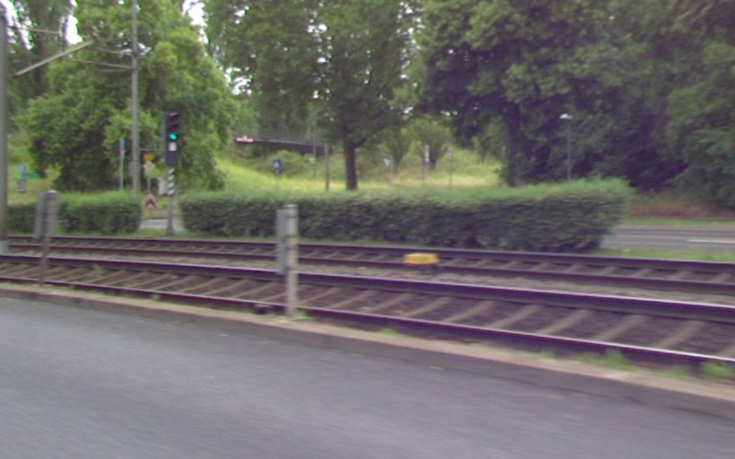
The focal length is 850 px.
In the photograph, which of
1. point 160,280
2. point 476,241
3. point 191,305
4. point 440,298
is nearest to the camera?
point 440,298

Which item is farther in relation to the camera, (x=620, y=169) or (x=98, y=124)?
(x=98, y=124)

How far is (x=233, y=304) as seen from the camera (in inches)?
425

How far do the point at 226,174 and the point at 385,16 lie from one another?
39896mm

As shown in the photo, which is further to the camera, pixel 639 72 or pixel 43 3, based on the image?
pixel 43 3

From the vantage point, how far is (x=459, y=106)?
96.6 feet

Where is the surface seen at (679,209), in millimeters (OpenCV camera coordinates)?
(10749, -645, 28227)

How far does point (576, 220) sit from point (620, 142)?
24.2 meters

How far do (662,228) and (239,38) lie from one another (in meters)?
19.6

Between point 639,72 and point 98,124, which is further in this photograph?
point 98,124

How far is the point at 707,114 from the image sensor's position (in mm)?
25760

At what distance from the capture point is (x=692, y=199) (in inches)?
1182

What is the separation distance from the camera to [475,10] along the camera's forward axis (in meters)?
26.8

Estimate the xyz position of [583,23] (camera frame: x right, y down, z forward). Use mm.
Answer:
(6948, -6438, 26418)

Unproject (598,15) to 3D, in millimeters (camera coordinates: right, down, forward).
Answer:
(7379, -6638, 26136)

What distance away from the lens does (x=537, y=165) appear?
153 feet

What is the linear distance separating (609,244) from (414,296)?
572cm

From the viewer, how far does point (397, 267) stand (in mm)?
14699

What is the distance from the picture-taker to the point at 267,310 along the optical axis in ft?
33.7

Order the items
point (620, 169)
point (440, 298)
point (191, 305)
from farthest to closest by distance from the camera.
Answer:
point (620, 169), point (191, 305), point (440, 298)

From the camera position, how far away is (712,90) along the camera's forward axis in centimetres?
2598

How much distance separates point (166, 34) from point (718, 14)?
40.5 m

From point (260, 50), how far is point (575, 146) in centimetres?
1696
